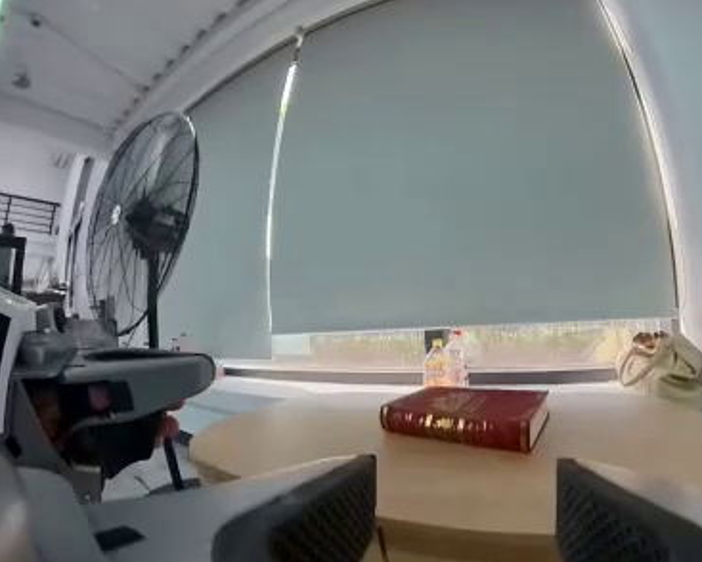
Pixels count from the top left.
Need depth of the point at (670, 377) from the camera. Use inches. Roughly 15.4 in.
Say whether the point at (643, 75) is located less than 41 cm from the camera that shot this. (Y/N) N
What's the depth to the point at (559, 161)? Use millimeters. Roughly 846 mm.
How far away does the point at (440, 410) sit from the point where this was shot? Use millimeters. That's 438 mm.
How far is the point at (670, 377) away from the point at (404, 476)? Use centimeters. Approximately 69.5 cm.
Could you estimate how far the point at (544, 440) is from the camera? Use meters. 0.336 m from the camera.
